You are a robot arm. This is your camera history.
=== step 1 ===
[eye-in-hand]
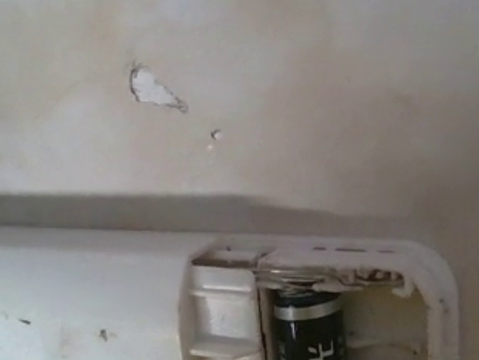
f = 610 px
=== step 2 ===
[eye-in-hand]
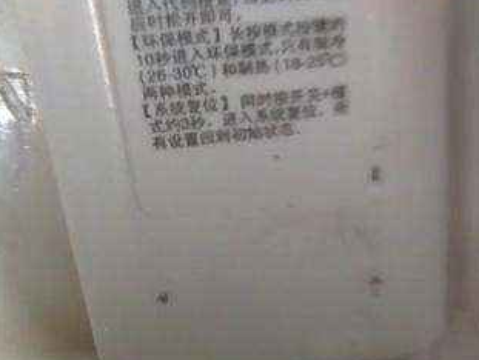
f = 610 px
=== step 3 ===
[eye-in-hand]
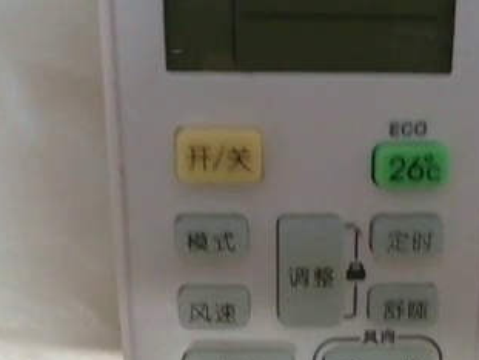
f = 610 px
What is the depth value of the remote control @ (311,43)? 0.079 m
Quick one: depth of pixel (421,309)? 0.085 m
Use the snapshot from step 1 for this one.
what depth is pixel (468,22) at 0.078 m
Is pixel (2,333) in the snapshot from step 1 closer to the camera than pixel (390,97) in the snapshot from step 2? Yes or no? no
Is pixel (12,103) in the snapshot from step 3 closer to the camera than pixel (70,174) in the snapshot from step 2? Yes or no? no
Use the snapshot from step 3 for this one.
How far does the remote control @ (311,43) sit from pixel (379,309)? 0.039 m
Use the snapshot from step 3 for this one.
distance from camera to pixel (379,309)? 0.086 m
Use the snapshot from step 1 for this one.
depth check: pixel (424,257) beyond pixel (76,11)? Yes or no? no
